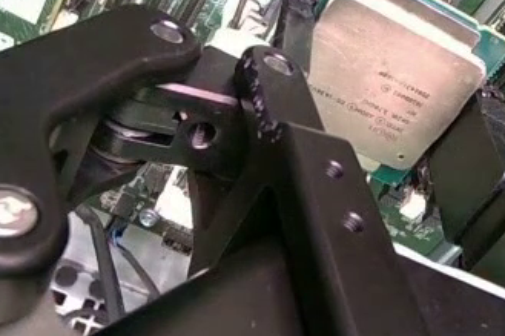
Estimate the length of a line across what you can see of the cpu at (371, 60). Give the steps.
Actual size ~ 4.2 cm
Opposite edges: (314, 26), (460, 112)
Apparent size = sqrt((460 - 314)**2 + (112 - 26)**2) = 169 px
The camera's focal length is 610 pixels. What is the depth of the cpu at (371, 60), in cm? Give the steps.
Depth = focal length * actual size / apparent size = 610 * 4.2 / 169 = 15.2 cm
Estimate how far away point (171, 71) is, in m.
0.101
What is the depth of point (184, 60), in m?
0.103
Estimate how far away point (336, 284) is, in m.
0.068
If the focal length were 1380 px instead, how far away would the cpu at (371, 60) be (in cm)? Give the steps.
Depth = focal length * actual size / apparent size = 1380 * 4.2 / 169 = 34.3 cm
